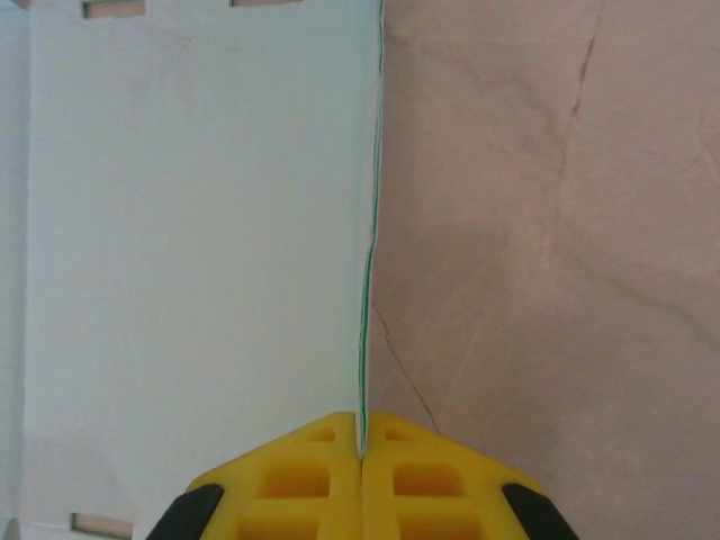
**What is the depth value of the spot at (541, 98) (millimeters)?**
101

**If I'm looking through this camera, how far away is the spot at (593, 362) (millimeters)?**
99

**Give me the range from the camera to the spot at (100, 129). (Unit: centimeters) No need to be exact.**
12

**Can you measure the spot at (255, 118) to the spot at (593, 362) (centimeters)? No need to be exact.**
10

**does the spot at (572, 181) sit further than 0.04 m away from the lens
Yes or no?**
yes

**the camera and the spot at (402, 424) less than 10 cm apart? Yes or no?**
yes

